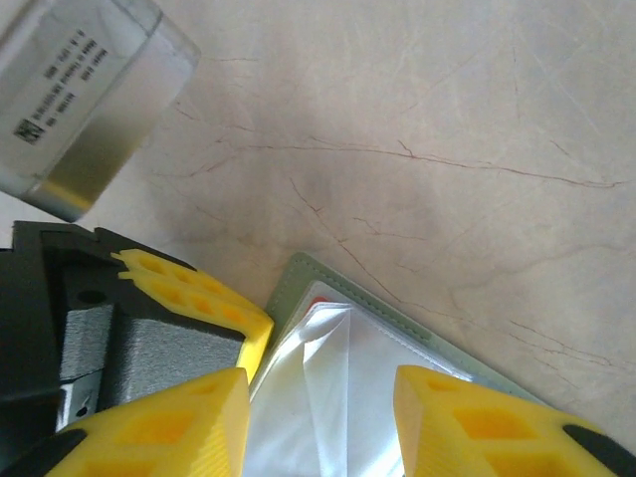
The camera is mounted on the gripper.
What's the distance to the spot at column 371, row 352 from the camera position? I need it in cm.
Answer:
Looks like 13.8 cm.
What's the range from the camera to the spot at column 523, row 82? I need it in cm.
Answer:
12.3 cm, roughly.
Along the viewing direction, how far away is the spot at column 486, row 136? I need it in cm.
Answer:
12.8 cm.
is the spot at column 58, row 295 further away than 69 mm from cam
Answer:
yep
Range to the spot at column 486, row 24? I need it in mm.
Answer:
Depth: 125 mm.
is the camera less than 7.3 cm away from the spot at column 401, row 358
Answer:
nope
